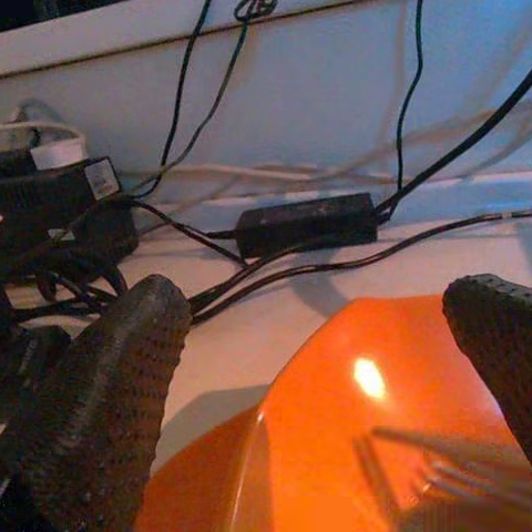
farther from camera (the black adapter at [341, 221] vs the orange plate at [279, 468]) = the black adapter
